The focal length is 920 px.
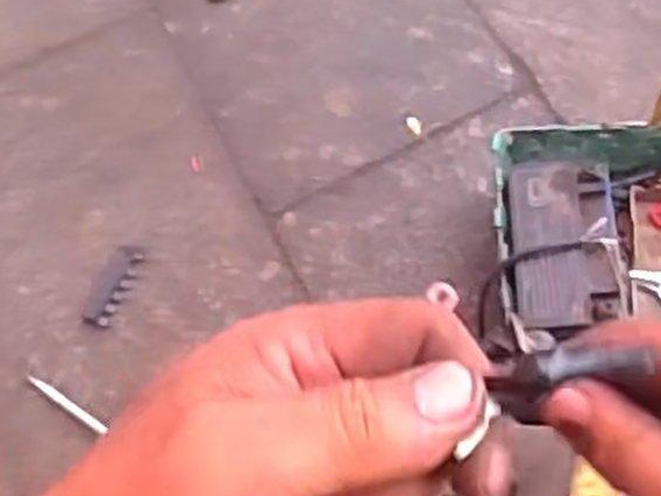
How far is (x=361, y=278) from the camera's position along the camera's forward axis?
2.841 feet

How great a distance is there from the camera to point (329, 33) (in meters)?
0.98

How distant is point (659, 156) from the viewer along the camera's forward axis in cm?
83.6

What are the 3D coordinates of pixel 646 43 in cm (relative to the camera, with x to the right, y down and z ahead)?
(32.9, -21.3, 93.1)

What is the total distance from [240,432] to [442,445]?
49 millimetres

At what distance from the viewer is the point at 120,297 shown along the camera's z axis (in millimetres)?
866

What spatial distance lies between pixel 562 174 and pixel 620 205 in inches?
3.93

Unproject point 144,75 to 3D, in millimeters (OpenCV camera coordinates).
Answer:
(-199, -186, 978)

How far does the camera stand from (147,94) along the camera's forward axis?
0.97 meters

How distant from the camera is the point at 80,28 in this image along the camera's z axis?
1.01 m

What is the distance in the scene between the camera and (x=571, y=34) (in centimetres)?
94.5

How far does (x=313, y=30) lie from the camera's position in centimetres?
98.3

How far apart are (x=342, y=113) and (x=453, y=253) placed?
186mm

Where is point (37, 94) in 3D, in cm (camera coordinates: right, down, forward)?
(-31.1, -16.4, 97.5)

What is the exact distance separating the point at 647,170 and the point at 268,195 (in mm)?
361

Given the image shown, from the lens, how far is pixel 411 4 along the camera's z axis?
3.229 ft
